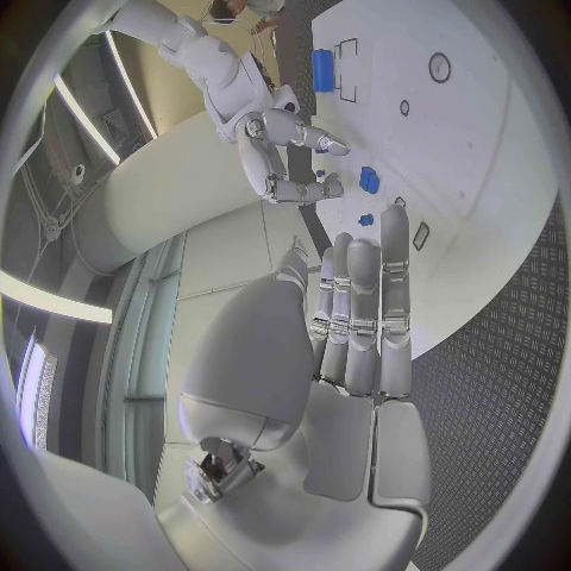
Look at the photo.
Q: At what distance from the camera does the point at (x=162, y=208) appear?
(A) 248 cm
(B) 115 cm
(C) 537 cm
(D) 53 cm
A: (B)
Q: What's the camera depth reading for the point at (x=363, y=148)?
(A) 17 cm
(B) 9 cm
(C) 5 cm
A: (A)
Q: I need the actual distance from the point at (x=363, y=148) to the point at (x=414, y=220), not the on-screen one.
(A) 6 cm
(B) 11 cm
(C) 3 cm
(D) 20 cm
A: (B)
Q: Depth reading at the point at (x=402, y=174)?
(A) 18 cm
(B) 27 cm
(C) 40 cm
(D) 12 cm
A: (D)
